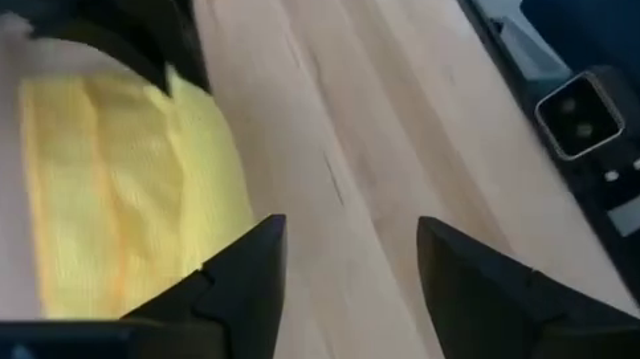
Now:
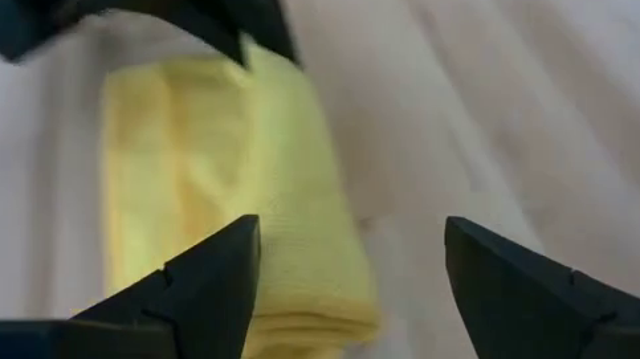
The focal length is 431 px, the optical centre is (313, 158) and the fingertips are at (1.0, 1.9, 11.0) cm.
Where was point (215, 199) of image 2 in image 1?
[144, 211]
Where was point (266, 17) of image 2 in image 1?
[194, 60]
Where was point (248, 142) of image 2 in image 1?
[173, 162]
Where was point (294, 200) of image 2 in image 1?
[227, 216]
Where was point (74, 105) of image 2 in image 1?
out of view
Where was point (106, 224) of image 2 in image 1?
[35, 230]
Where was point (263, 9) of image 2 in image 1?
[191, 53]
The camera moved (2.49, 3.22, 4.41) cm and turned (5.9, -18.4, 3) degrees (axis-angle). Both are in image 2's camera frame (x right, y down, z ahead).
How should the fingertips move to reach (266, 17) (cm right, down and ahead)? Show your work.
Match in image 1: (194, 60)
Lens distortion: small
Corrected for the turn = (194, 60) rotated by (-5.9, 18.4, -3) degrees = (333, 111)
Parallax in y = 111 - 17 = 94 px
Pixels from centre = 111 - 158 = -47 px
Depth = (focal length * move down - pixels from centre * move ahead) / parallax = (431 * 3.22 - (-47) * 4.41) / 94 = (1387.82 - (-207.27)) / 94 = 1595.09 / 94 = 17.0 cm
Right of the camera = (x - centre x) * depth / focal length = (266 - 313) * 17.0 / 431 = -1.9 cm
Down from the camera = (y - centre y) * depth / focal length = (17 - 158) * 17.0 / 431 = -5.6 cm
From the fingertips = (right, down, depth) - fingertips = (-1.9, -5.6, 17.0) - (1.0, 1.9, 11.0) = (-2.9, -7.5, 6.0) cm
Is that point where the fingertips would close? no
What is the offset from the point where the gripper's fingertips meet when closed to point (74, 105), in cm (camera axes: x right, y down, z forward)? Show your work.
Match in image 1: out of view, so can't triangulate
Estimated depth ≈ 20.1 cm
Right of the camera ≈ -11.3 cm
Down from the camera ≈ -2.5 cm
From the fingertips = (right, down, depth) - fingertips = (-11.3, -2.5, 20.1) - (1.0, 1.9, 11.0) = (-12.3, -4.4, 9.1) cm
Is that point where the fingertips would close? no
